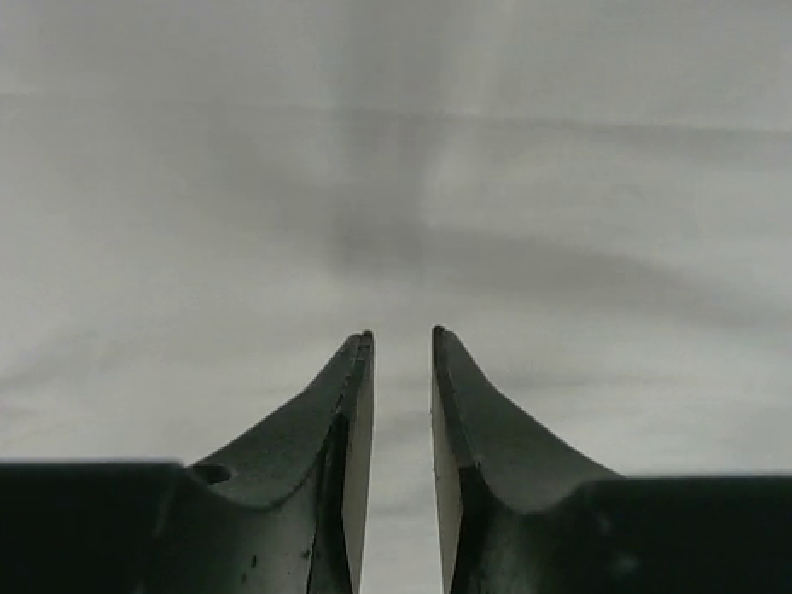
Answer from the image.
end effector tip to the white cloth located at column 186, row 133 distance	3 in
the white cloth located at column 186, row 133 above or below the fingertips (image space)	above
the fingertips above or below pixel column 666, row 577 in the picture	above
